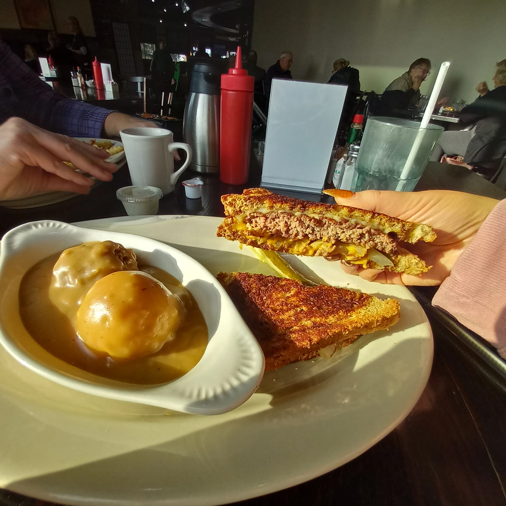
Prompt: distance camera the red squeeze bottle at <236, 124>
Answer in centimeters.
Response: Roughly 52.1 cm.

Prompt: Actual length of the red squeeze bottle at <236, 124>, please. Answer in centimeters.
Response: Roughly 21.4 cm.

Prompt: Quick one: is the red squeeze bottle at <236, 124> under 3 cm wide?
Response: no

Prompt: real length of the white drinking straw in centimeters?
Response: About 17.3 cm, I think.

